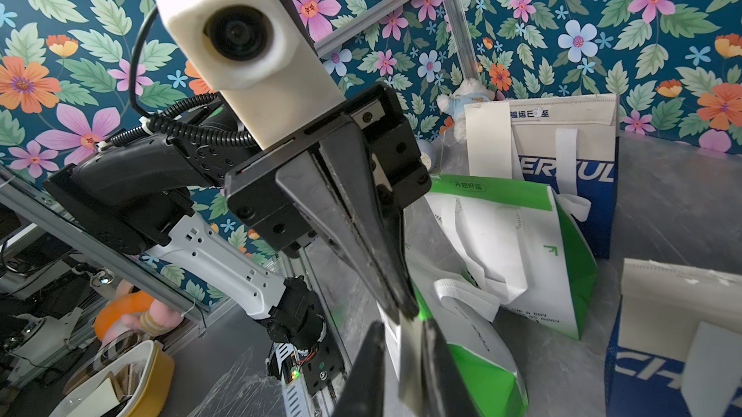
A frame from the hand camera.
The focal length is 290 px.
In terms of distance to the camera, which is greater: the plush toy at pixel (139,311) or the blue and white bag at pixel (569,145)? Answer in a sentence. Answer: The plush toy is further.
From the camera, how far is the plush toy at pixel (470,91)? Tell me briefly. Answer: About 82.8 cm.
